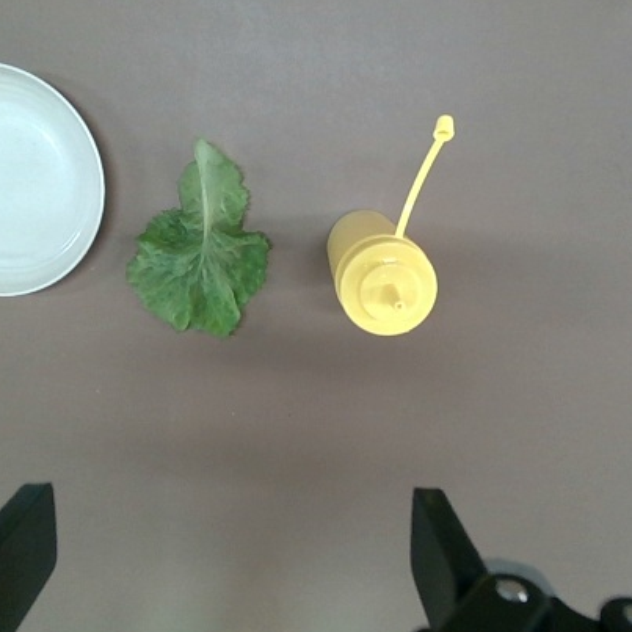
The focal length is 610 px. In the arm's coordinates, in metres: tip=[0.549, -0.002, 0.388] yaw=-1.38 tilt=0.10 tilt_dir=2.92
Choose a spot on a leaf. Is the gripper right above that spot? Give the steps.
Leaf: at (198, 267)
Spot straight below the gripper: (280, 257)
Gap right in the image ≈ -0.072 m
Gap up in the image ≈ -0.004 m
Image right, in the arm's axes = (cos(yaw), sin(yaw)) = (cos(-1.38), sin(-1.38)) = (0.190, -0.982)
Image up, in the arm's axes = (-sin(yaw), cos(yaw)) = (0.982, 0.190)
Move = gap right * image right + gap up * image up = -0.072 * (0.190, -0.982) + (-0.004) * (0.982, 0.190) = (-0.018, 0.070) m
New position = tip + move = (0.549, -0.002) + (-0.018, 0.070) = (0.531, 0.068) m
Length of the move = sqrt((-0.018)^2 + 0.070^2) = 0.072 m
Lined up (within 0.02 m)? 0.072 >= 0.02, so no
